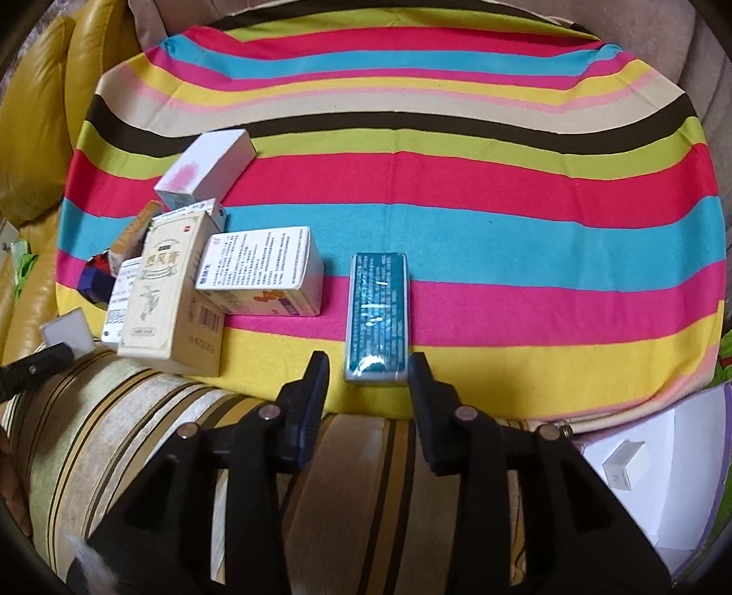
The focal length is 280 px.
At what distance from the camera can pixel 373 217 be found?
20.2cm

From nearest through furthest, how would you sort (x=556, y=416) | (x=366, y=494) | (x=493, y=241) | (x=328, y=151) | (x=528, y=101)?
(x=366, y=494), (x=556, y=416), (x=493, y=241), (x=328, y=151), (x=528, y=101)

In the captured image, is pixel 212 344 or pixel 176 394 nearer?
pixel 176 394

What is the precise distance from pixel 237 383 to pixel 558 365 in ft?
0.664

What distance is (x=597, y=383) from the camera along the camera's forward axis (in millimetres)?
136

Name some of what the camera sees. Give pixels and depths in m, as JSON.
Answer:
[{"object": "teal wrapped box", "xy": [377, 312], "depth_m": 0.138}, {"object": "cream box", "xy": [168, 293], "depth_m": 0.129}, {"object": "printed white box", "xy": [260, 265], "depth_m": 0.143}, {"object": "pink blotch", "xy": [181, 178], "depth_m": 0.200}, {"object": "striped cloth", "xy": [481, 183], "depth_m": 0.212}]

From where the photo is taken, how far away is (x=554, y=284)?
16.8 cm

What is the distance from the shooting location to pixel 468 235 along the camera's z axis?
190mm

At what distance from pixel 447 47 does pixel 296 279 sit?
1.635ft

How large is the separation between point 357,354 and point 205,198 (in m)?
0.190

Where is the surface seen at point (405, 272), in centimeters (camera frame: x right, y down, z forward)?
(2.1, -1.3, 14.6)

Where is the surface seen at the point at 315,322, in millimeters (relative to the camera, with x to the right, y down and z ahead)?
(-31, 15, 171)

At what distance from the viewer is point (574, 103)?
0.816 ft

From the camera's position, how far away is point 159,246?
14.4 centimetres

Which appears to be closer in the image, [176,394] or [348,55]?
[176,394]

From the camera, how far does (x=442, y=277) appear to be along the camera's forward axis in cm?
17.7

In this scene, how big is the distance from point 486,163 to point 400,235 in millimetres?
121

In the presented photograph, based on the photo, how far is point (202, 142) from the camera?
222 millimetres
